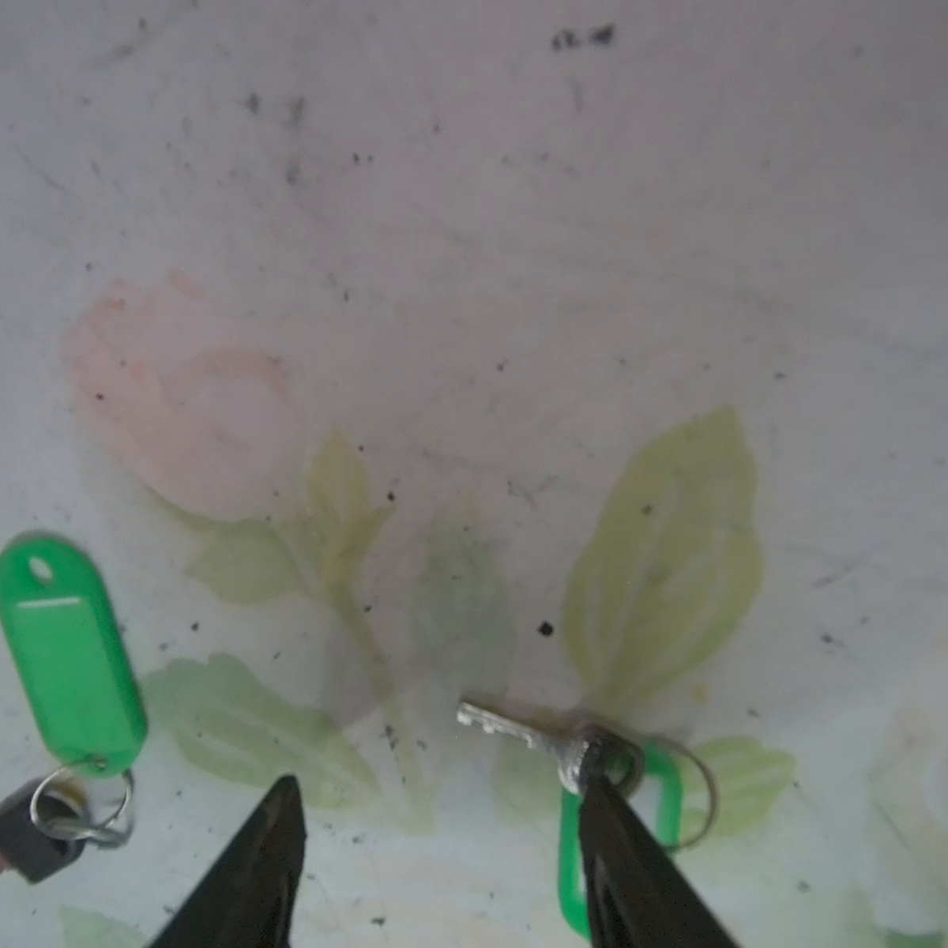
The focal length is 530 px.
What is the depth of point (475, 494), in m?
0.091
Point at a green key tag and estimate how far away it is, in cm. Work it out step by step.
Location: (53, 607)
Endpoints: (29, 539), (111, 776)
Span in the image = sqrt((111 - 29)^2 + (776 - 539)^2) = 251 px
Actual span: about 4.9 cm
Depth = focal length * actual span / span in the image = 530 * 4.9 / 251 = 10.3 cm
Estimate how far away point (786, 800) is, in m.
0.102
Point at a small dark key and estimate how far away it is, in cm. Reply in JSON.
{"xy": [21, 851], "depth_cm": 11.8}
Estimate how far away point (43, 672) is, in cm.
10.4
